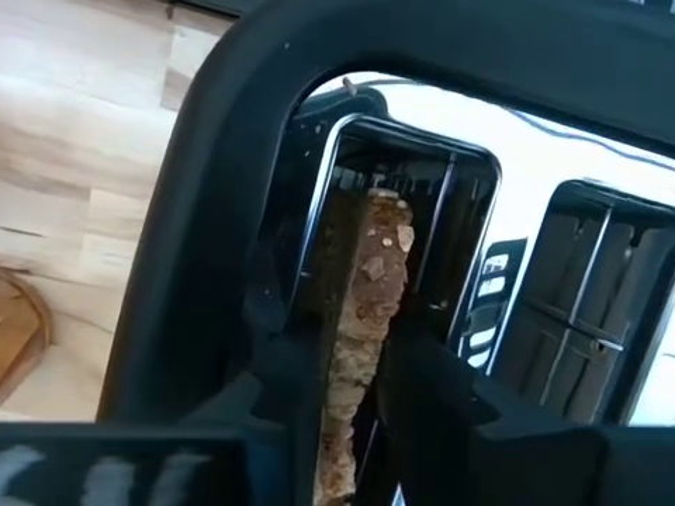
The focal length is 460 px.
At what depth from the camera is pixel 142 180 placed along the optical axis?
21.7 centimetres

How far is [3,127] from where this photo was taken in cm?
20.5

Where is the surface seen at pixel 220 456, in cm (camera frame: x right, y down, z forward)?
(-0.9, 1.6, 3.5)

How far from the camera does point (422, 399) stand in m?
0.079

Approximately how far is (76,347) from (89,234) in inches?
2.43

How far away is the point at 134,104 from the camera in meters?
0.210

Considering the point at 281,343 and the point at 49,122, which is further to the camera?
the point at 49,122

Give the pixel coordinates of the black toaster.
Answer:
(231, 167)

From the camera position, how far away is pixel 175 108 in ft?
0.695

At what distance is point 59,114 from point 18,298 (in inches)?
3.61

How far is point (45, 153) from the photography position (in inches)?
8.25

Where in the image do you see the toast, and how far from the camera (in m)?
(364, 281), 0.093 m

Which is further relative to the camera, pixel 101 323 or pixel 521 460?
pixel 101 323

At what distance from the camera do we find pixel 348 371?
9.5cm

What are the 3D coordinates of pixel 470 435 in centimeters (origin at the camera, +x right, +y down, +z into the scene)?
(1.8, 2.4, 6.2)

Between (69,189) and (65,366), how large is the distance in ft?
0.308

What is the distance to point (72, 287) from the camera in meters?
0.224

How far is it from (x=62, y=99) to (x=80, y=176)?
3.7 centimetres

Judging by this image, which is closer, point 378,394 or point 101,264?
point 378,394
